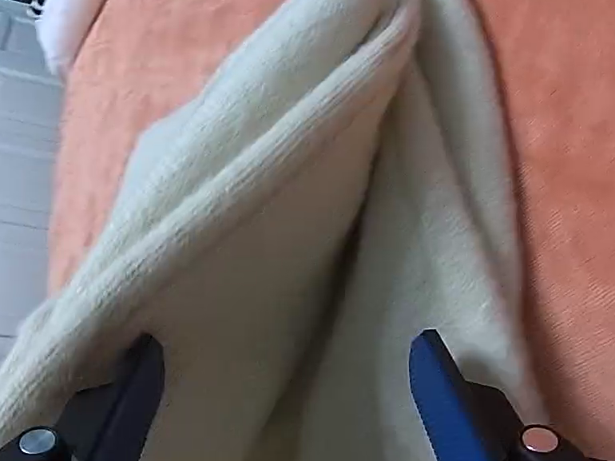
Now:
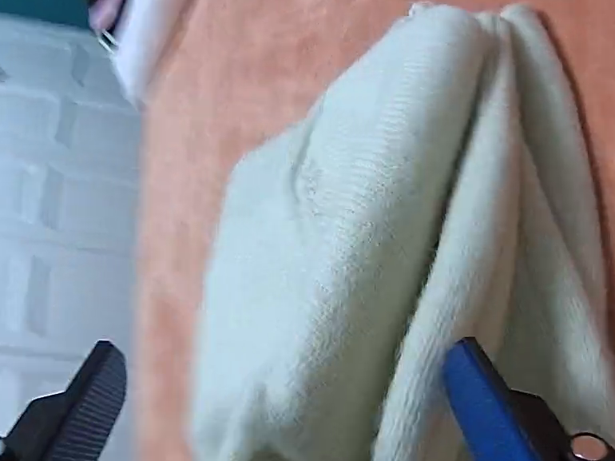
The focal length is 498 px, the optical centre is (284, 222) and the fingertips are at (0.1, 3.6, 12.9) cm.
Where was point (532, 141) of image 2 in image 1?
[441, 110]
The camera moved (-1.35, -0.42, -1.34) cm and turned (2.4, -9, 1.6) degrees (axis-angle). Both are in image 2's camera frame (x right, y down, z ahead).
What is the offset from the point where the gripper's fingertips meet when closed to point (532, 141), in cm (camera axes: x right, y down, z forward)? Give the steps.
Match in image 1: (441, 110)
Lens distortion: too large to triangulate
Depth: about 17.5 cm
Right of the camera: about 9.7 cm
Down from the camera: about -3.2 cm
From the fingertips = (right, down, depth) - fingertips = (9.7, -3.2, 17.5) - (0.1, 3.6, 12.9) = (9.6, -6.8, 4.6) cm
If I closed now, would that point be between the fingertips? no
